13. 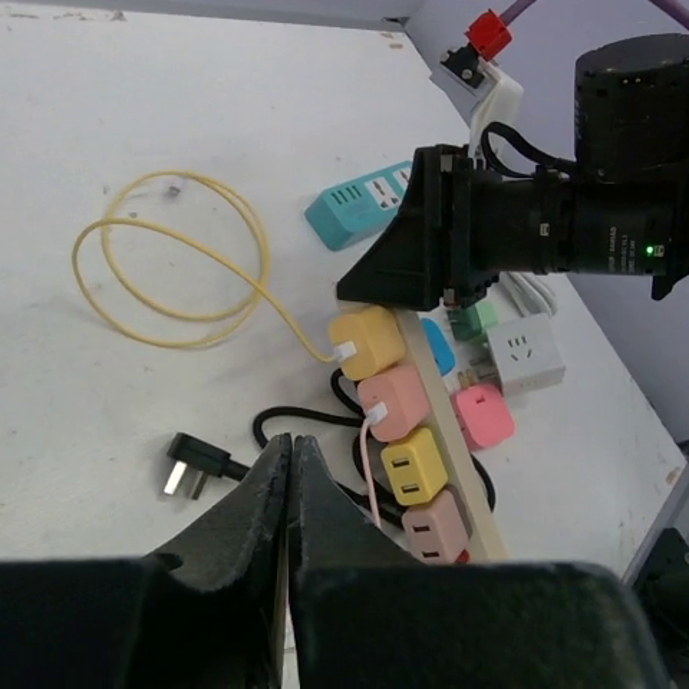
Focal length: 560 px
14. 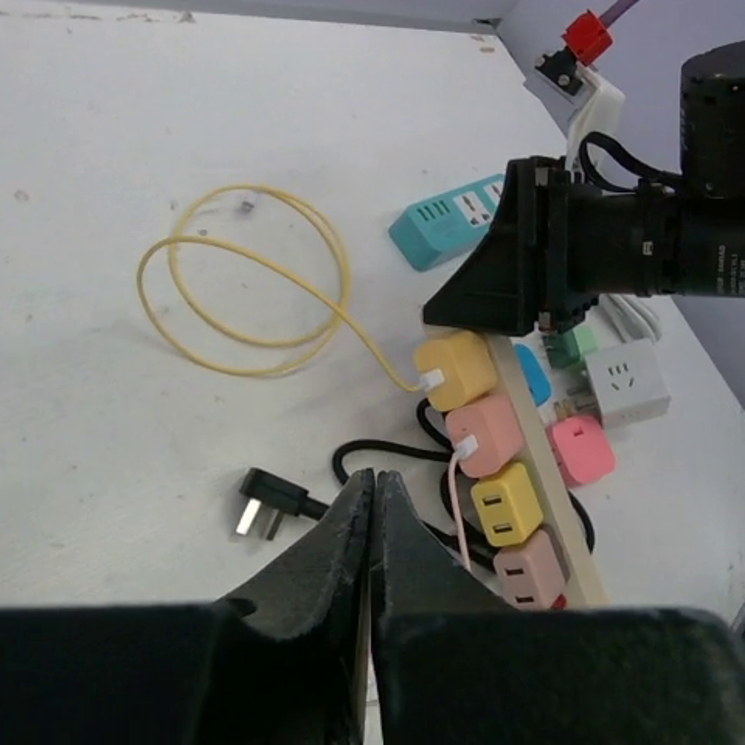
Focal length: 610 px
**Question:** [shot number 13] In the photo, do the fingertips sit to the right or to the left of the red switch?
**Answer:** Left.

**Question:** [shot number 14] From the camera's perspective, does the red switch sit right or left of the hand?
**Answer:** Right.

